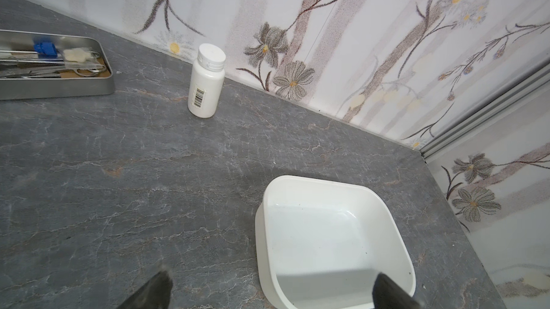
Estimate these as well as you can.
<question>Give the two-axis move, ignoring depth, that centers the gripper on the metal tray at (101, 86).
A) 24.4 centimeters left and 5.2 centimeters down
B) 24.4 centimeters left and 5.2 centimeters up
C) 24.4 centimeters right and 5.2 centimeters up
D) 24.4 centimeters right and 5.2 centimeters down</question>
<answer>B</answer>
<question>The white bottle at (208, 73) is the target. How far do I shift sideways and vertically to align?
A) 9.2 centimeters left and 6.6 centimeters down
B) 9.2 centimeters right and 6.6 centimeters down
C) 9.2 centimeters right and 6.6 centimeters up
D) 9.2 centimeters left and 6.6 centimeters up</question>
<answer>D</answer>
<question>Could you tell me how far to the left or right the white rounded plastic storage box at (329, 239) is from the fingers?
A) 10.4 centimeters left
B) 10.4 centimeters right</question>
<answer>B</answer>
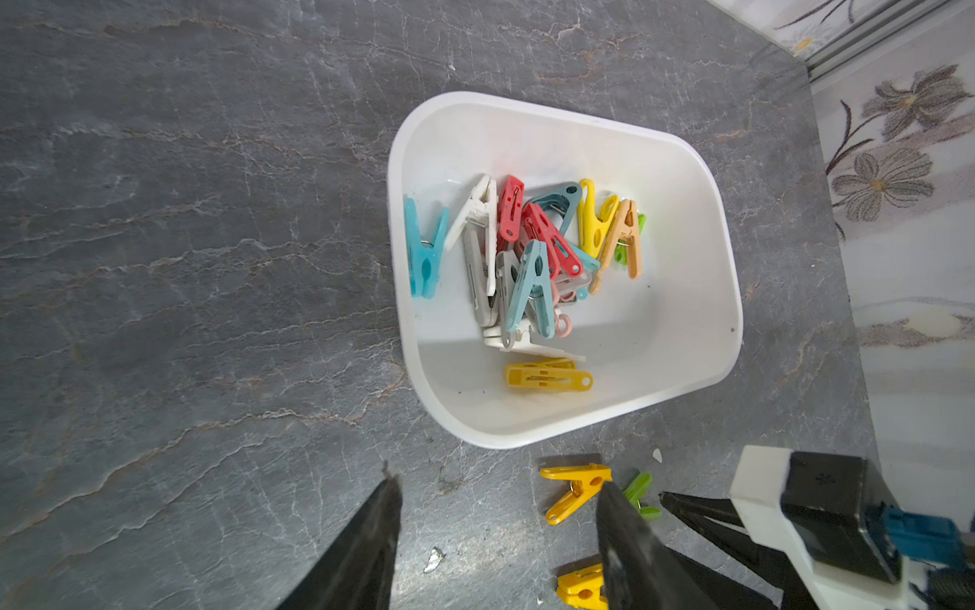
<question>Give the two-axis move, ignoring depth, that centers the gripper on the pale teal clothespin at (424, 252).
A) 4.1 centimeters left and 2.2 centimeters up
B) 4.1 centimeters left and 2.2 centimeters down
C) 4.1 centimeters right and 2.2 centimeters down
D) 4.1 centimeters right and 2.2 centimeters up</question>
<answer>A</answer>
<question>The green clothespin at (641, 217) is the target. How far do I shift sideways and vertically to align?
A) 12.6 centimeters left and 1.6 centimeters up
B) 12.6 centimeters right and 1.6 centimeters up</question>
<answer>B</answer>
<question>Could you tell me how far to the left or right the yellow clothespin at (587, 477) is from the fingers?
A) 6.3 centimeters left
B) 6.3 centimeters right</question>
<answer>B</answer>
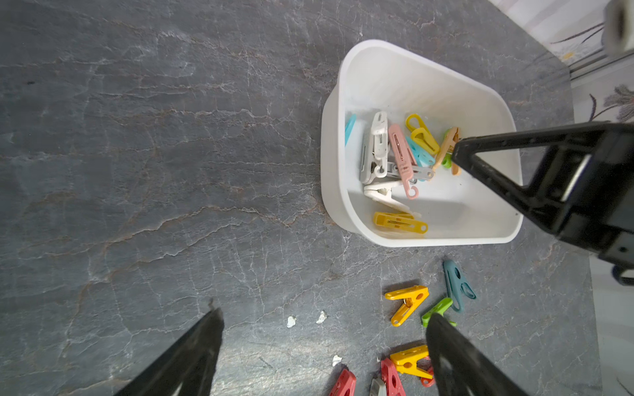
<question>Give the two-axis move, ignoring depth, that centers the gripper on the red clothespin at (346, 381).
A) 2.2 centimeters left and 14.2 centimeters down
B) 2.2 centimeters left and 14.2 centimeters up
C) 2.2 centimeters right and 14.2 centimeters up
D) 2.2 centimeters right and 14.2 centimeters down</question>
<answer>D</answer>
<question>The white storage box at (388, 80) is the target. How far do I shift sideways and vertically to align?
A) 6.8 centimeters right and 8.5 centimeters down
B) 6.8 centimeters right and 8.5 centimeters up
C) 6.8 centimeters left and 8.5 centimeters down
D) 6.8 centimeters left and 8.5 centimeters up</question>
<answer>B</answer>
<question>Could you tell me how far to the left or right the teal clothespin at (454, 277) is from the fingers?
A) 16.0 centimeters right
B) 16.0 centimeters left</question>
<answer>A</answer>
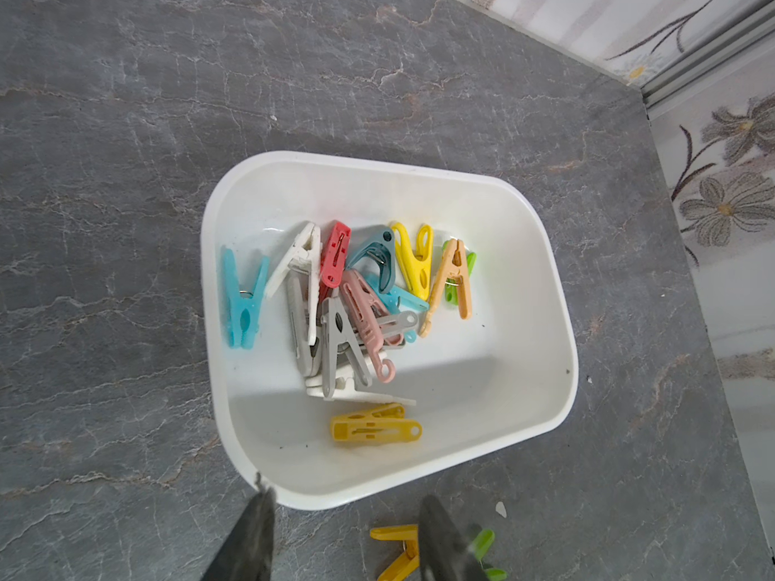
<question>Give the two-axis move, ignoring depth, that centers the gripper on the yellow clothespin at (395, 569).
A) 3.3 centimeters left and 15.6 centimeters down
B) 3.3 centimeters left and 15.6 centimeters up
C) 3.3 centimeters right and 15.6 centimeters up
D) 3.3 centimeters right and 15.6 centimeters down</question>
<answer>D</answer>
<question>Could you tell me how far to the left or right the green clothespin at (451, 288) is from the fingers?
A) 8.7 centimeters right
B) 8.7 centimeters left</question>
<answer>A</answer>
